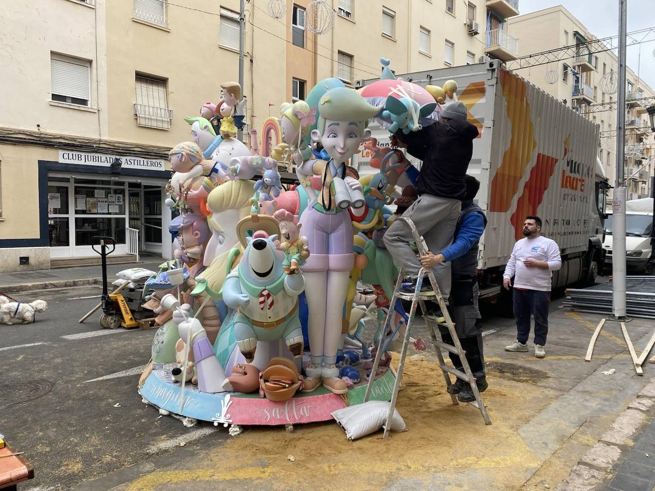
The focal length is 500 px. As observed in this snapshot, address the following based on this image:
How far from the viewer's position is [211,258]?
15.8ft

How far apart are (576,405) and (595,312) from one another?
5.19m

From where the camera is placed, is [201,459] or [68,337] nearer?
[201,459]

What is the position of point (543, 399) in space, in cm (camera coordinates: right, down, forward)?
(198, 141, 454)

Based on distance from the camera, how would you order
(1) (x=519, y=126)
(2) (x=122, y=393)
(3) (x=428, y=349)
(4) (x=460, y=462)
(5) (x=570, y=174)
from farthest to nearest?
(5) (x=570, y=174), (1) (x=519, y=126), (3) (x=428, y=349), (2) (x=122, y=393), (4) (x=460, y=462)

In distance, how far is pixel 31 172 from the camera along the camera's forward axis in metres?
12.5

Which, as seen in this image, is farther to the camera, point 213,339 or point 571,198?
point 571,198

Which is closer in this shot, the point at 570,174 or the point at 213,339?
the point at 213,339

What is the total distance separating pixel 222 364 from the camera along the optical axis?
4145 mm

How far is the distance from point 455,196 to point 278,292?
4.96 ft

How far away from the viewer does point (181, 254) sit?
5.07 metres

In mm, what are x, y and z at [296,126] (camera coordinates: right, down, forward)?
(-255, -991, 4129)

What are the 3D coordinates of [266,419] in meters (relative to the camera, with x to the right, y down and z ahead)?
(-0.45, 1.30, 3.71)

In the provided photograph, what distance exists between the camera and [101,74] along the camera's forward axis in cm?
1355

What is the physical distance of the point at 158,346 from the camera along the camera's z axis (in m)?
4.57

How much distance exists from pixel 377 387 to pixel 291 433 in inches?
34.5

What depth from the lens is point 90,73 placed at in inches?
530

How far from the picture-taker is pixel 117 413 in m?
4.12

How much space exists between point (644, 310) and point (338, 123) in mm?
7325

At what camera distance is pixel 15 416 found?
159 inches

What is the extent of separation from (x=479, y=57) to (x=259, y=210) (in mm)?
27058

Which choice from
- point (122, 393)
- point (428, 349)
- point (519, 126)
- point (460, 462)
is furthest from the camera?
point (519, 126)

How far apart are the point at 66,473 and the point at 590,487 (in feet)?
10.7
